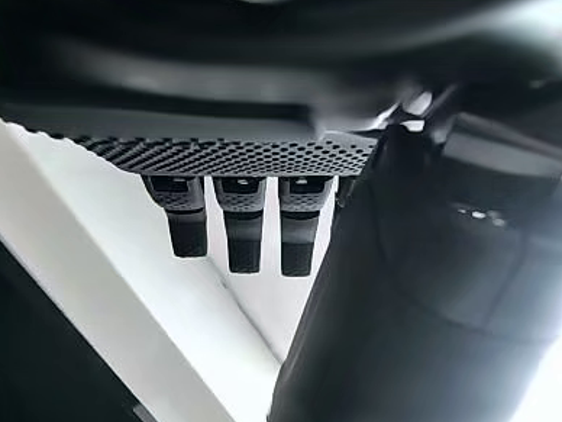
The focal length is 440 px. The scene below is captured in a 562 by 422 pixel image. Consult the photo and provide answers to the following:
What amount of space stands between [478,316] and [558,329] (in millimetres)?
14

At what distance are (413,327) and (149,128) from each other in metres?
0.051

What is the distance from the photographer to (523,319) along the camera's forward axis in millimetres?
64

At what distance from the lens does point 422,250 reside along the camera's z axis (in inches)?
2.51

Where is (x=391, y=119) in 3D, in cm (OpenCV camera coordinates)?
(1.6, -1.3, 6.6)

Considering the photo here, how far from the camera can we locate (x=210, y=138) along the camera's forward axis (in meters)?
0.073

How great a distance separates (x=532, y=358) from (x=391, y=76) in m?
0.049

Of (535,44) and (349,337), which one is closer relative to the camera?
(535,44)

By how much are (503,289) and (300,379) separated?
4.0 centimetres

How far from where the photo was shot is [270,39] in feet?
0.180

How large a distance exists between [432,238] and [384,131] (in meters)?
0.018

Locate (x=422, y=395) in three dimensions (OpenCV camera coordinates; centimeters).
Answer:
(2.4, 3.1, 7.1)

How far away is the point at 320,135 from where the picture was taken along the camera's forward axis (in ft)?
0.240

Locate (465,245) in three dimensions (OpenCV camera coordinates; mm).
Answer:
(26, 5, 61)

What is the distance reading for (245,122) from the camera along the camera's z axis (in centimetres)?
6.7

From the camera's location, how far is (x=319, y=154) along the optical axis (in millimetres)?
86

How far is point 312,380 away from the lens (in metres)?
0.079

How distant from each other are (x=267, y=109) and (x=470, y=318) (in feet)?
0.141

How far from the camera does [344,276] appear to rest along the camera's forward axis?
0.073 metres
